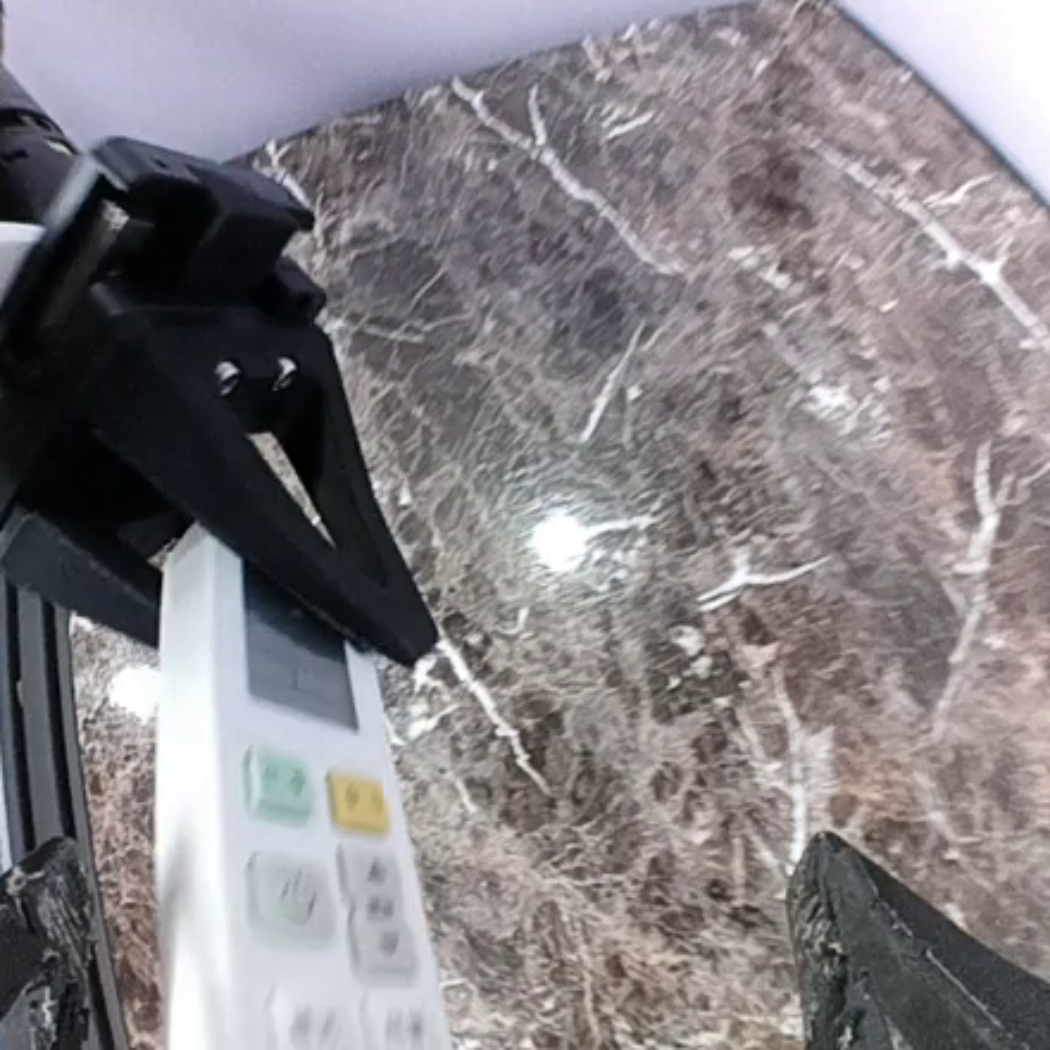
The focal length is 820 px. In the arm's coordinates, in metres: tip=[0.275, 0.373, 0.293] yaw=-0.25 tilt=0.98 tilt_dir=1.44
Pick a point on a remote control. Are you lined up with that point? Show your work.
Remote control: pixel (294, 925)
Going straight down, the gripper lands at: (549, 901)
Gap right in the picture ~ -0.016 m
Gap up in the picture ~ -0.004 m
Picture right, in the arm's axes = (cos(yaw), sin(yaw)) = (cos(-0.25), sin(-0.25)) = (0.969, -0.247)
Picture up, in the arm's axes = (-sin(yaw), cos(yaw)) = (0.247, 0.969)
Move = gap right * picture right + gap up * picture up = -0.016 * (0.969, -0.247) + (-0.004) * (0.247, 0.969) = (-0.016, 0.000) m
Goal = tip + move = (0.275, 0.373) + (-0.016, 0.000) = (0.259, 0.373) m
Length of the move = sqrt((-0.016)**2 + 0.000**2) = 0.016 m
Lined up (within 0.02 m)? 0.016 < 0.02, so yes
